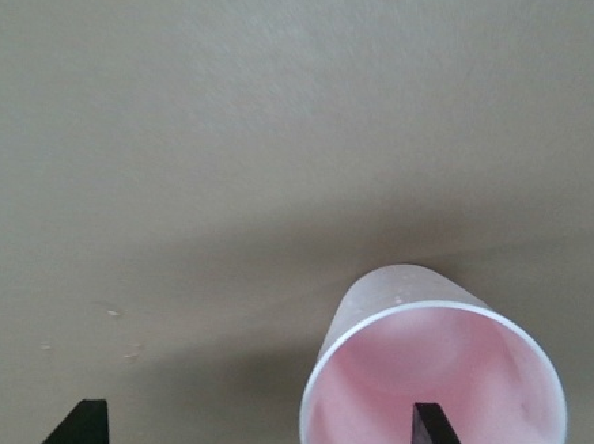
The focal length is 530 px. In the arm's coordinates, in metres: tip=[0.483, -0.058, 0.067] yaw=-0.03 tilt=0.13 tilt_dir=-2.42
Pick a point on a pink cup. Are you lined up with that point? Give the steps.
Pink cup: at (409, 340)
Spot straight below the gripper: (288, 323)
Offset right in the picture ≈ 0.054 m
Offset up in the picture ≈ -0.007 m
Picture right, in the arm's axes = (cos(yaw), sin(yaw)) = (cos(-0.03), sin(-0.03)) = (1.000, -0.030)
Picture up, in the arm's axes = (-sin(yaw), cos(yaw)) = (0.030, 1.000)
Move = offset right × picture right + offset up × picture up = 0.054 × (1.000, -0.030) + (-0.007) × (0.030, 1.000) = (0.054, -0.009) m
Target = tip + move = (0.483, -0.058) + (0.054, -0.009) = (0.537, -0.067) m
Distance to move = √(0.054² + (-0.009)²) = 0.055 m
Lined up (within 0.02 m)? 0.055 ≥ 0.02, so no
